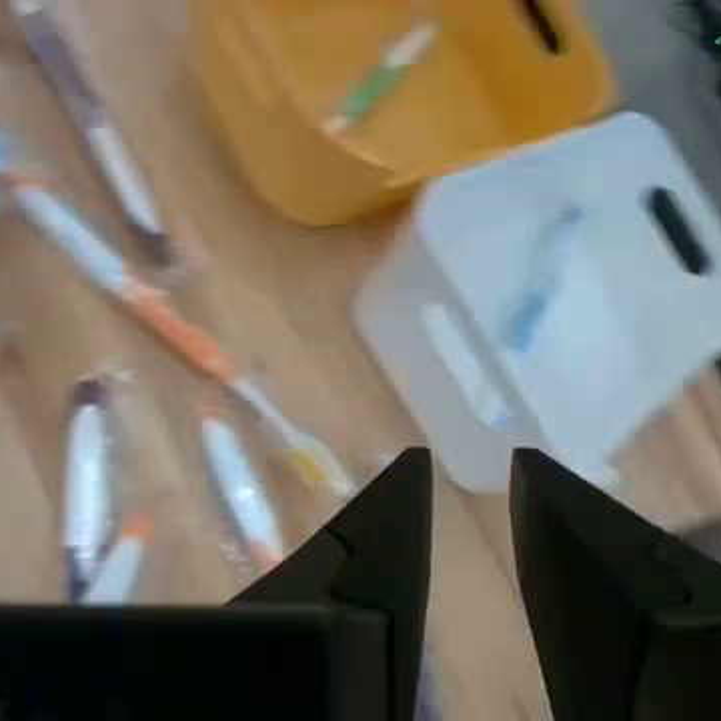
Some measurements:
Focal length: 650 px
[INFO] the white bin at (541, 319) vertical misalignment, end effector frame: Down by 5.0 centimetres
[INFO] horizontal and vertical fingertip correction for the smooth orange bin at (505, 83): Right by 4.6 centimetres / up by 7.7 centimetres
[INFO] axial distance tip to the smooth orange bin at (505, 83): 33.2 centimetres
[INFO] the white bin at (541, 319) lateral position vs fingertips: Right by 6.3 centimetres
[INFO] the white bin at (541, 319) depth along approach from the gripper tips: 25.8 centimetres
